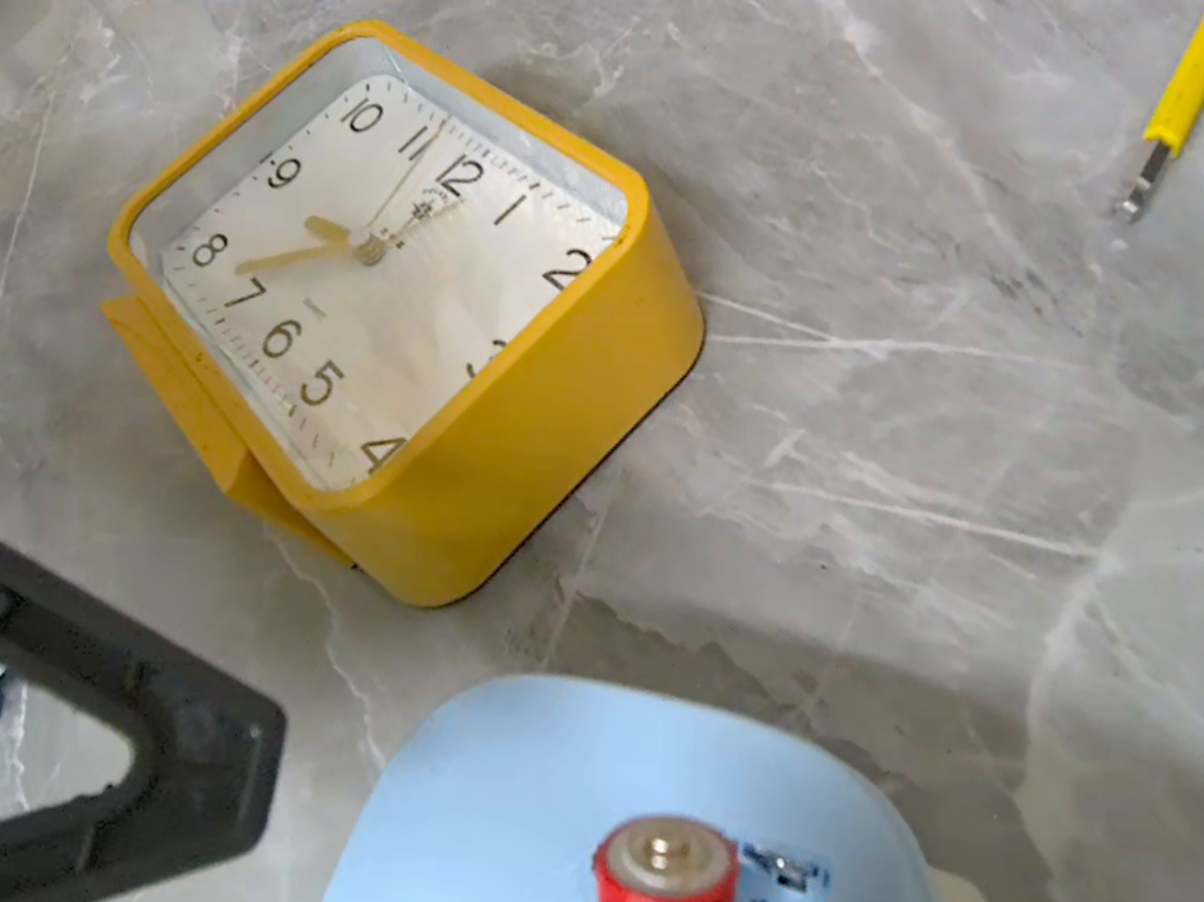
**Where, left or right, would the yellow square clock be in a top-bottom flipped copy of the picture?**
Left

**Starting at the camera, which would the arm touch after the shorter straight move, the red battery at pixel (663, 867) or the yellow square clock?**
The red battery

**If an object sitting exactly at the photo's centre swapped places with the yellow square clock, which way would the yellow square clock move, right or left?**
Right

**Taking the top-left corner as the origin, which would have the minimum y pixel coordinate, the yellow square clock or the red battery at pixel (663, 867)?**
The yellow square clock

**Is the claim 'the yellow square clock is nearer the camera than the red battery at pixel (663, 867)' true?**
No

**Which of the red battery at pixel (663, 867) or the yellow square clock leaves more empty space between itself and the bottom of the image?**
The yellow square clock

